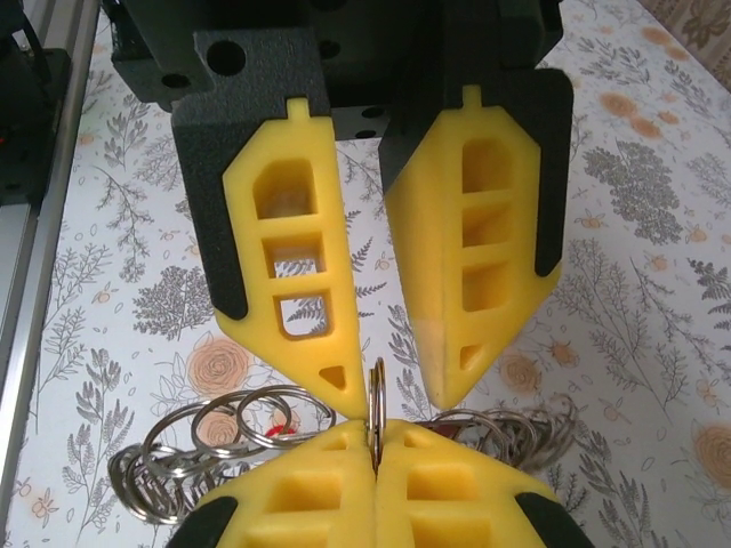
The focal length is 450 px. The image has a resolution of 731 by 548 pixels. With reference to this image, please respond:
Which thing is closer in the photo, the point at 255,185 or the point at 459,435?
the point at 255,185

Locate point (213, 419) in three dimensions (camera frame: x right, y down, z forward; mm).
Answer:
(-97, 90, 275)

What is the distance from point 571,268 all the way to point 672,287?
84 mm

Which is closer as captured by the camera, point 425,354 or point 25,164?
point 425,354

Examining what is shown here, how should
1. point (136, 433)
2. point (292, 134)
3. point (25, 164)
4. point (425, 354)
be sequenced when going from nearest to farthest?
point (292, 134), point (425, 354), point (136, 433), point (25, 164)

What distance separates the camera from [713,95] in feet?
1.68

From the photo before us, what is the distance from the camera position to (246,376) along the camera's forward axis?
29.1 centimetres

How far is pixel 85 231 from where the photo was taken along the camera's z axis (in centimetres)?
34.1

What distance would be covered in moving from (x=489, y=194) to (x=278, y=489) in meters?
0.07

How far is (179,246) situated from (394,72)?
0.28 meters

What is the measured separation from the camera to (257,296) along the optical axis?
8.3 cm

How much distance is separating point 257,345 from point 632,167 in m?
0.46

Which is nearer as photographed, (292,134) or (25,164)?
(292,134)

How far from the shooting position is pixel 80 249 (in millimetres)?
332

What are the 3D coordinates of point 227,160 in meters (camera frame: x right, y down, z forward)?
(-0.024, -0.019, 0.076)

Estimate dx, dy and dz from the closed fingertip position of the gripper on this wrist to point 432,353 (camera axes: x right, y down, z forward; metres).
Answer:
(0.014, -0.017, 0.011)

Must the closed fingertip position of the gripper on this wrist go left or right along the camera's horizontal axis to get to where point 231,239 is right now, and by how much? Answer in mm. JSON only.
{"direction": "left", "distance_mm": 26}

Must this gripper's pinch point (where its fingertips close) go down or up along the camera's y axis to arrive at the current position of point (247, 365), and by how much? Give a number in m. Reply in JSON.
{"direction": "down", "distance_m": 0.025}

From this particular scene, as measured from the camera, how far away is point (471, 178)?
0.09 meters

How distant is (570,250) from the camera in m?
0.37

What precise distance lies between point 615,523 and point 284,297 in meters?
0.28

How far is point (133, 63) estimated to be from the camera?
0.308 feet

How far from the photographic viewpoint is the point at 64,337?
0.29 metres

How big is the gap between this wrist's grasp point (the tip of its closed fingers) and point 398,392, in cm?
20.5

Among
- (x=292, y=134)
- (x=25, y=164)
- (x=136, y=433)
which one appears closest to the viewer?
(x=292, y=134)

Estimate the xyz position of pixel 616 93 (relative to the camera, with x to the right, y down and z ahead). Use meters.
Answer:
(0.280, -0.205, 0.500)
